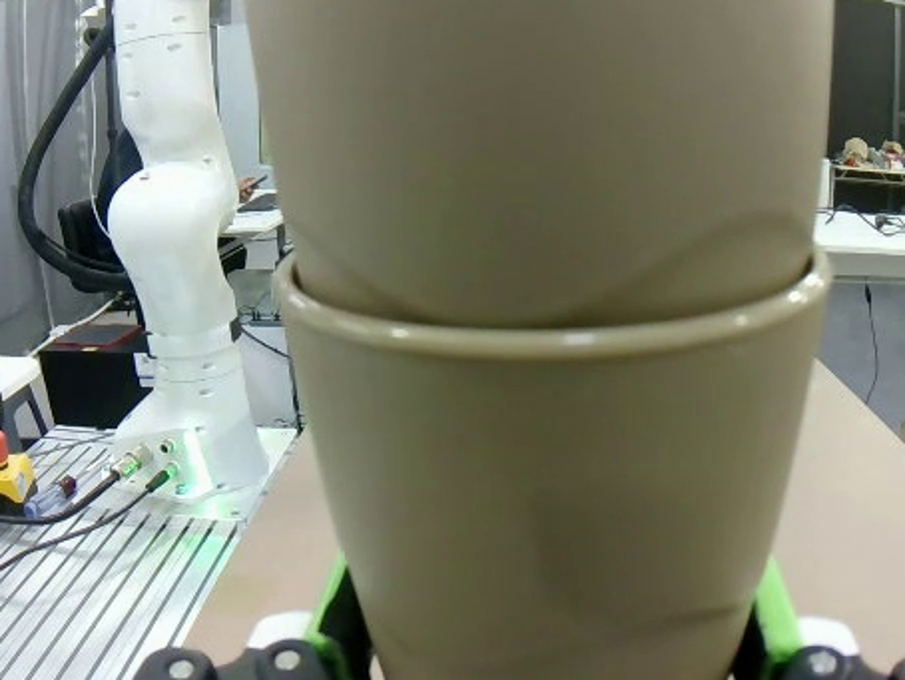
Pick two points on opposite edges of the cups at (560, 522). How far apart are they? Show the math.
Real size ≈ 6.0 cm
Edges: (332, 521), (773, 523)
Size in pixels = √((773 - 332)² + (523 - 521)²) = 441 px
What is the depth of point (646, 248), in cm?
6.8
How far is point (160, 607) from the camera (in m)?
0.600
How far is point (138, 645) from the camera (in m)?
0.547
